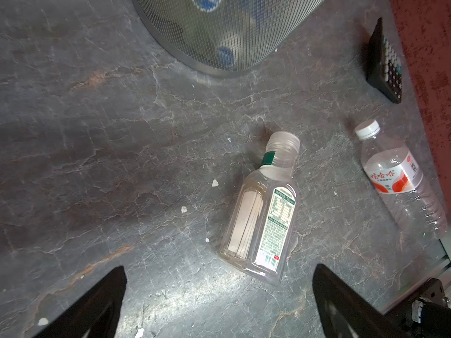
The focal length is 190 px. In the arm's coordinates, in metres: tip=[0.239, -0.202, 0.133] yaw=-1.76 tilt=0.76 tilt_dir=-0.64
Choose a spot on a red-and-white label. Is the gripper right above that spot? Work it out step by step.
Red-and-white label: pixel (395, 180)
Where the gripper would land: (173, 241)
Error right in the picture: about 0.355 m
Error up in the picture: about 0.074 m
Picture right, in the arm's axes = (cos(yaw), sin(yaw)) = (cos(-1.76), sin(-1.76)) = (-0.188, -0.982)
Picture up, in the arm's axes = (-sin(yaw), cos(yaw)) = (0.982, -0.188)
Move = error right * picture right + error up * picture up = 0.355 * (-0.188, -0.982) + 0.074 * (0.982, -0.188) = (0.006, -0.363) m
Goal = tip + move = (0.239, -0.202) + (0.006, -0.363) = (0.245, -0.565) m
Distance to move = sqrt(0.006^2 + (-0.363)^2) = 0.363 m
Lined up (within 0.02 m)? 0.363 >= 0.02, so no
